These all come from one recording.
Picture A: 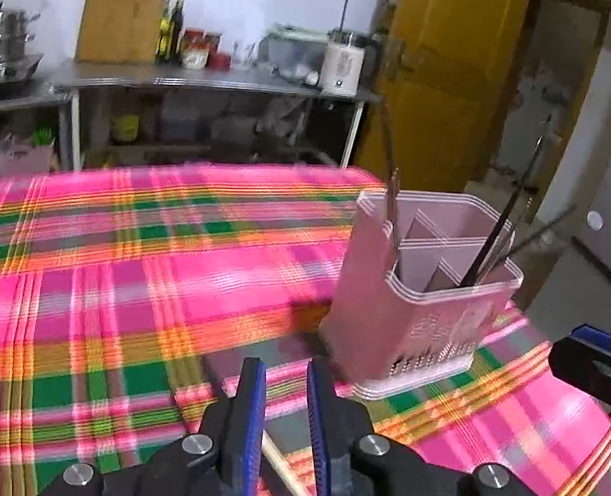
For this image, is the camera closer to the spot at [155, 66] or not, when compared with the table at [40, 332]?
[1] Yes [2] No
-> 2
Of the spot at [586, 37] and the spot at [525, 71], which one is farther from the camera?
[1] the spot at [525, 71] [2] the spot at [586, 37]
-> 1
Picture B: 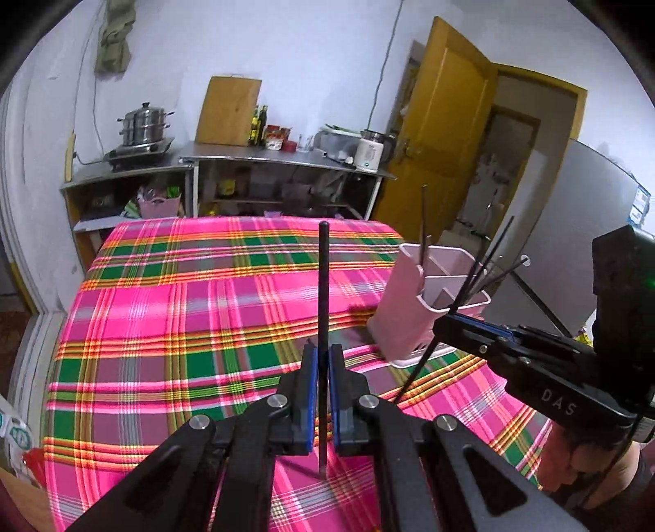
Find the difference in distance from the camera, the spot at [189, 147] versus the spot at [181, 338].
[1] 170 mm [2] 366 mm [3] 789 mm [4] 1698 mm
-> 3
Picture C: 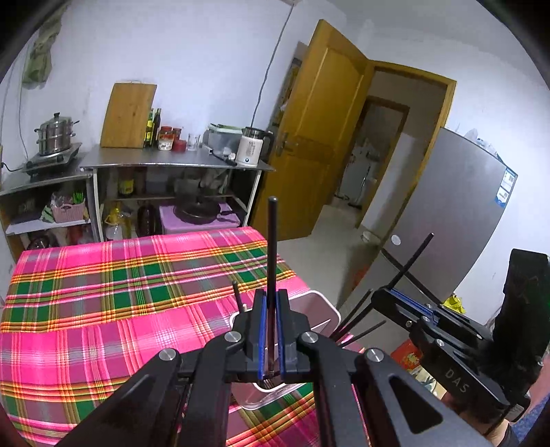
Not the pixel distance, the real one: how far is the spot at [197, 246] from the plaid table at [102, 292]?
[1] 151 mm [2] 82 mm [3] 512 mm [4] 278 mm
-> 4
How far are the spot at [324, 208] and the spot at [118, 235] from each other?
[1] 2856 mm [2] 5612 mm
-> 1
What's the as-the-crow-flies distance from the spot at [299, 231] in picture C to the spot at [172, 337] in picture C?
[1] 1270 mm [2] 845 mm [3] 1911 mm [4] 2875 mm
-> 3
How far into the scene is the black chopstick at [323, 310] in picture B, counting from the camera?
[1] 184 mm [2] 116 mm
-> 2
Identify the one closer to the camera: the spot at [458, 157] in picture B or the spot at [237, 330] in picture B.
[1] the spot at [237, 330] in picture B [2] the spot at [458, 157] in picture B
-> 1
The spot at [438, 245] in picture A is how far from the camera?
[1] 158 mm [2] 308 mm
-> 2
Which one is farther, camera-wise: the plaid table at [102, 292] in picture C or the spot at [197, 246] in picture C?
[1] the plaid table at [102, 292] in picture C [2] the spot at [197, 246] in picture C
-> 2
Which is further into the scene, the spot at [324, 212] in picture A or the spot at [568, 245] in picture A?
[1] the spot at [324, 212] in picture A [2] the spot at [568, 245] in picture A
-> 2
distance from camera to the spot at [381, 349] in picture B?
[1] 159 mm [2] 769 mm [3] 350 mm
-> 3
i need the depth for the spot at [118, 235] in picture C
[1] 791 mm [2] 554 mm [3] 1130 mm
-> 3
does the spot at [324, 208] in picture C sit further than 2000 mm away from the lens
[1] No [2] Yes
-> 2
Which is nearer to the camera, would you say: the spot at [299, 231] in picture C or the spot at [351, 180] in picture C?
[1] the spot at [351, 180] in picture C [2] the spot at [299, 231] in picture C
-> 2
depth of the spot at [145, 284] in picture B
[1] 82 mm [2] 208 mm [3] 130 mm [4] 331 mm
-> 4
